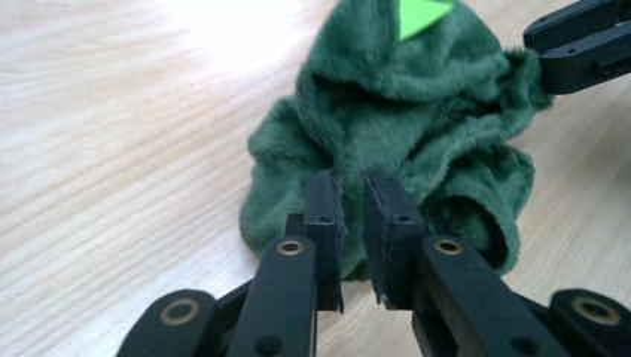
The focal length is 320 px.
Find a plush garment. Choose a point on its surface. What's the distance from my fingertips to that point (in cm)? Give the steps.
Where the fingertips would meet: at (344, 197), depth ≈ 11.2 cm
Plush garment: at (415, 127), depth ≈ 13.3 cm
Forward = object depth - fingertip depth = 13.3 - 11.2 = 2.1 cm
Right of the fingertips ≈ 3.1 cm
Down from the fingertips ≈ -2.8 cm
Straight-line distance = √(forward² + right² + down²) = √(2.1² + 3.1² + (-2.8)²) = 4.7 cm
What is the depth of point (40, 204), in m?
0.166
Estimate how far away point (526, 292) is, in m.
0.175
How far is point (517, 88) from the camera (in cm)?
15.0
